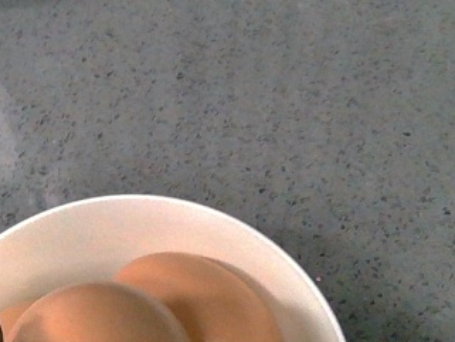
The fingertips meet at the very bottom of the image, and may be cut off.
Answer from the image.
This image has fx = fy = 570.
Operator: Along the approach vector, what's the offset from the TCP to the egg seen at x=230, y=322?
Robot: Roughly 4.0 cm.
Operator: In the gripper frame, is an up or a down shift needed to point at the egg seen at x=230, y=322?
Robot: Down.
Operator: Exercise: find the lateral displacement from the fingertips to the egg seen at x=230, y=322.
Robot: Right 0.8 cm.
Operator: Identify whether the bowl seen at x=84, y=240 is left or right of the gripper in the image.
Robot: Left.
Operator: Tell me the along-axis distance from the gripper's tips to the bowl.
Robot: Roughly 6.8 cm.
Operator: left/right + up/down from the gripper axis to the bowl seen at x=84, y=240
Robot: Left 3.5 cm, then down 2.7 cm.
